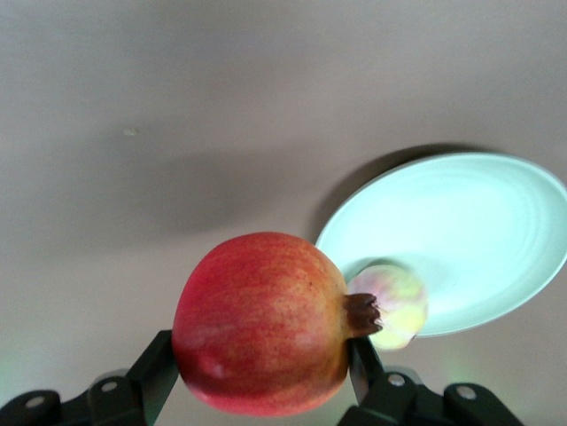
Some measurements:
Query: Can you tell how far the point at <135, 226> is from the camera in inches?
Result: 13.2 inches
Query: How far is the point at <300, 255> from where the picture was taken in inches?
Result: 5.7 inches
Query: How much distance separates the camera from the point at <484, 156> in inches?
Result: 10.3 inches
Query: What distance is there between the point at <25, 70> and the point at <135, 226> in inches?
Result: 6.0 inches
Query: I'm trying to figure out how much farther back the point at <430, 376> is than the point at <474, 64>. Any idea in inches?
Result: 10.2 inches
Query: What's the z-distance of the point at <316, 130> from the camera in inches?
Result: 10.5 inches
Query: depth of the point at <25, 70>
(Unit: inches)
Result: 9.7 inches
